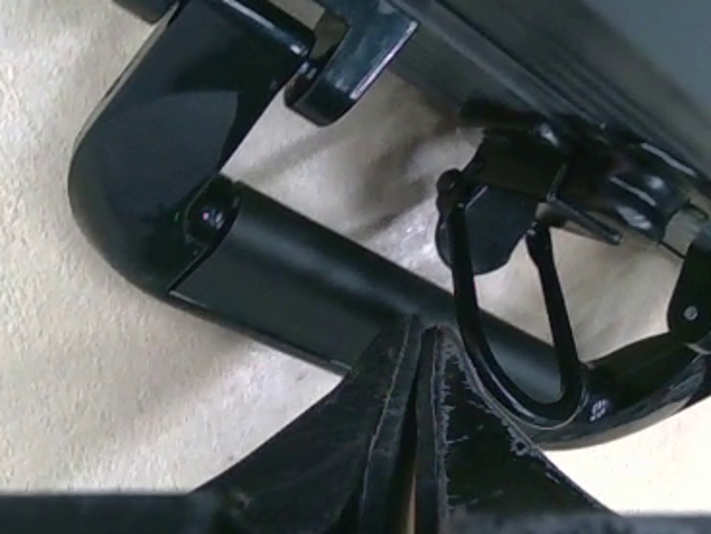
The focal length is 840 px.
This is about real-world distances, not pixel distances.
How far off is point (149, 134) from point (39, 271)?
41 mm

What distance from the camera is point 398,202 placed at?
0.176 metres

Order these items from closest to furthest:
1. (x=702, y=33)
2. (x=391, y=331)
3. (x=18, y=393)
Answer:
(x=702, y=33) → (x=391, y=331) → (x=18, y=393)

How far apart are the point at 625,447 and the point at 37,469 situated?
0.143 metres

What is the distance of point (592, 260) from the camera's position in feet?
0.660

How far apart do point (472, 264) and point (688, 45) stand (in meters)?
0.076

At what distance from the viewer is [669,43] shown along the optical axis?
82mm

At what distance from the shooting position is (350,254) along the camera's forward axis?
154mm

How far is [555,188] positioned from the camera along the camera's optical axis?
0.129 metres

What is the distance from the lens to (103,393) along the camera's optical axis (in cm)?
16.3

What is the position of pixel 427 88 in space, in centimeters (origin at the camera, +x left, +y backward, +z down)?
(-1.4, -15.4, -3.4)

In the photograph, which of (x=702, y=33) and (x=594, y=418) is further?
(x=594, y=418)

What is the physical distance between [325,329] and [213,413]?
32 millimetres

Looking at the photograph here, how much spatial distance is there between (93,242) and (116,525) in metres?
0.115

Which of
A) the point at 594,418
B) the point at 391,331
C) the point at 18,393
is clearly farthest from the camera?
the point at 594,418

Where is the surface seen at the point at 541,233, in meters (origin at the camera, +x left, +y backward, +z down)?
(-0.037, -0.162, -0.007)

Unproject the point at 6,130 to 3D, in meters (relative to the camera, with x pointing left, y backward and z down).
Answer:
(0.057, -0.145, -0.023)

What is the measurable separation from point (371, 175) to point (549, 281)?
42 millimetres

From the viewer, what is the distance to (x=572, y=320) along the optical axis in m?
0.204

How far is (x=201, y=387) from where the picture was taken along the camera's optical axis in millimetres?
170

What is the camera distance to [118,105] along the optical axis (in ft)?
0.405

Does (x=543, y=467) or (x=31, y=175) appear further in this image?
(x=31, y=175)
